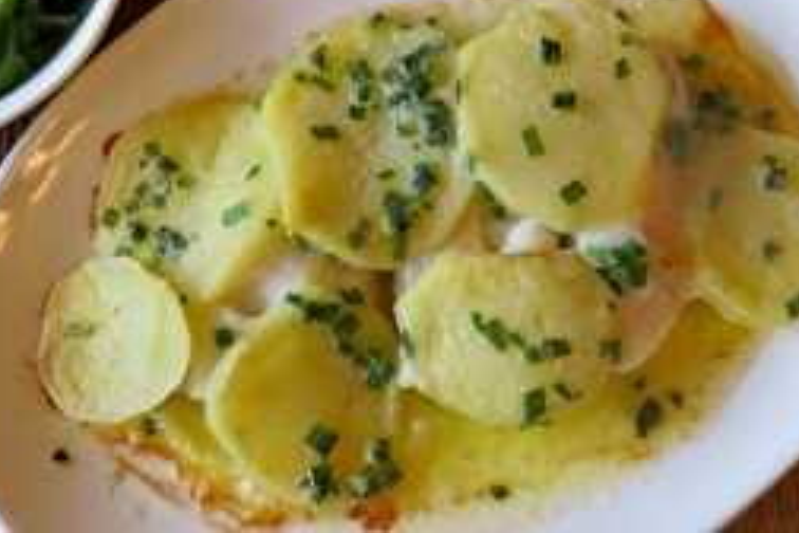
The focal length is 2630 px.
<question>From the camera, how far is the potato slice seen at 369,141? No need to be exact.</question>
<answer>68 cm</answer>
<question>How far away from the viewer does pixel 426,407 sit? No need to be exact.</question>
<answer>68 cm</answer>
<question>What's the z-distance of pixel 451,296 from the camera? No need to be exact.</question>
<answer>66 cm</answer>
